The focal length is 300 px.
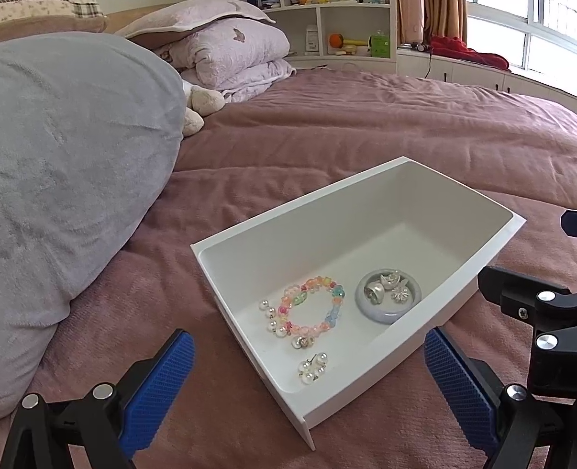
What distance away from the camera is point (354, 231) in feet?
1.172

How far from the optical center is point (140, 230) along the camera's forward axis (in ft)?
1.509

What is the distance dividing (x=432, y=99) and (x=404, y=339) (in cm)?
93.8

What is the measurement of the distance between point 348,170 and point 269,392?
383mm

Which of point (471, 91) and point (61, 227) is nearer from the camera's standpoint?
point (61, 227)

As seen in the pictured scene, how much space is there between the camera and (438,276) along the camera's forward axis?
0.319 meters

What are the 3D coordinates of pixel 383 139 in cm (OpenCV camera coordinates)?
(18.7, -19.0, 54.1)

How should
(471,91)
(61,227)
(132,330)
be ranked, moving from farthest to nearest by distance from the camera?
(471,91)
(132,330)
(61,227)

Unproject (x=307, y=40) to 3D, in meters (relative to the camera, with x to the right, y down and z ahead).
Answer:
(0.084, -1.046, 1.335)

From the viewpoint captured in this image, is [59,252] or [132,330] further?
[132,330]

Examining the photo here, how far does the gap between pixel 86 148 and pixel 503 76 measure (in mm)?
2010

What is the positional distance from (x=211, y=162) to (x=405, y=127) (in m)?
0.425

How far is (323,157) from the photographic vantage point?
530 mm

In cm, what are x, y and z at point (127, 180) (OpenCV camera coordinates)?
(-22.0, -7.5, 35.5)

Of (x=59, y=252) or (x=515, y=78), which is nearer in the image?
(x=59, y=252)

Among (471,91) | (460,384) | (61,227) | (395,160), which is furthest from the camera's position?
(471,91)

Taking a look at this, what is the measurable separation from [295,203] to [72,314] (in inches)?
13.49

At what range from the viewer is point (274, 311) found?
312 mm

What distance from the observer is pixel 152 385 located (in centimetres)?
7.8

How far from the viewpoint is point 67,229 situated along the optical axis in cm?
25.9

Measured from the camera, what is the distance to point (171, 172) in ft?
1.611

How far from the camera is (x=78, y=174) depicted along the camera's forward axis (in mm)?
263

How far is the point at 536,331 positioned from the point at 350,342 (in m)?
0.220
